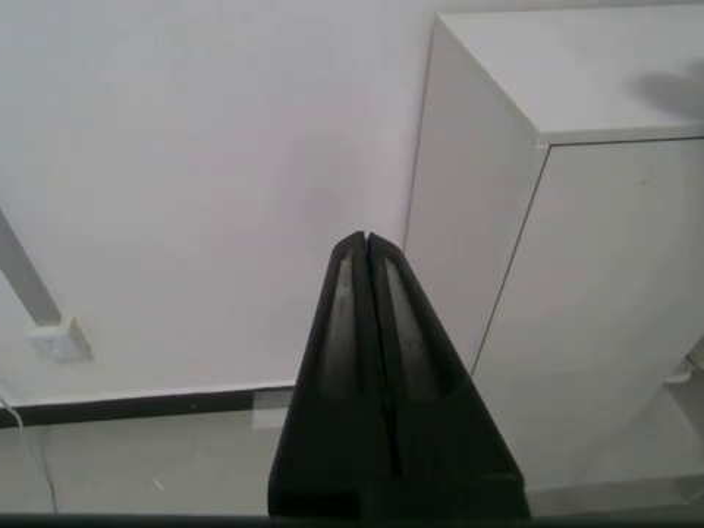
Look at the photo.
What's the camera depth reading for point column 424, row 55?
A: 940 millimeters
B: 606 millimeters
Answer: B
What's the camera depth reading for point column 125, row 321?
A: 415 millimeters
B: 828 millimeters
Answer: B
What's the camera depth reading for point column 40, row 320?
A: 1377 millimeters
B: 771 millimeters
Answer: B
What's the camera depth reading for point column 606, row 84?
A: 410 millimeters
B: 2240 millimeters
C: 722 millimeters
D: 1272 millimeters
Answer: A
